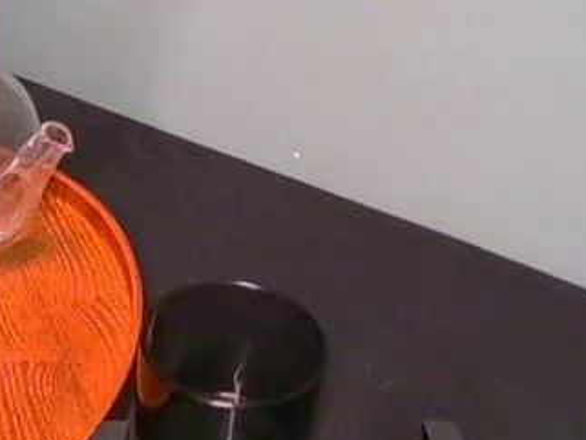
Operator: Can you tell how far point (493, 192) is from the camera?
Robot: Approximately 0.428m.
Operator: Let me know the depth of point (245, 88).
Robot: About 0.479m.
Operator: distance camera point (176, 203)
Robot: The camera is 0.429m from point (176, 203).
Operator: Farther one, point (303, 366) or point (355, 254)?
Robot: Looks like point (355, 254).
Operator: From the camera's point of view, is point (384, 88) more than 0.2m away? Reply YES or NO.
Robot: YES.
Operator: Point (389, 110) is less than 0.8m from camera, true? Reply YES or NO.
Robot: YES.
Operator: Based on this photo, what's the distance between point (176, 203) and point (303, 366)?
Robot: approx 0.191m
